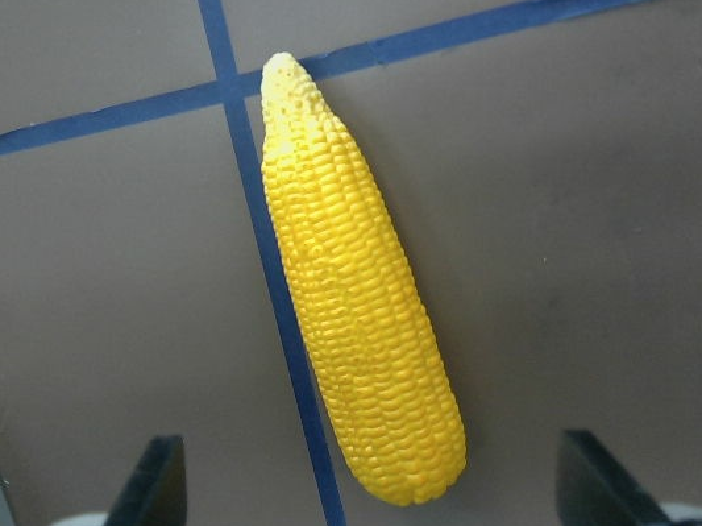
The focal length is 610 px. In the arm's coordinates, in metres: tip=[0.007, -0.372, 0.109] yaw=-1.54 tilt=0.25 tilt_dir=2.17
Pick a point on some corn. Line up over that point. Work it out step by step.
Corn: at (391, 408)
Going straight down, the gripper lands at: (391, 340)
Gap right in the image ≈ 0.001 m
Gap up in the image ≈ -0.025 m
Image right, in the arm's axes = (cos(yaw), sin(yaw)) = (cos(-1.54), sin(-1.54)) = (0.031, -1.000)
Image up, in the arm's axes = (-sin(yaw), cos(yaw)) = (1.000, 0.031)
Move = gap right × image right + gap up × image up = 0.001 × (0.031, -1.000) + (-0.025) × (1.000, 0.031) = (-0.025, -0.002) m
Goal = tip + move = (0.007, -0.372) + (-0.025, -0.002) = (-0.018, -0.374) m
Length of the move = √((-0.025)² + (-0.002)²) = 0.025 m
Lined up already (within 0.02 m)? 0.025 ≥ 0.02, so no
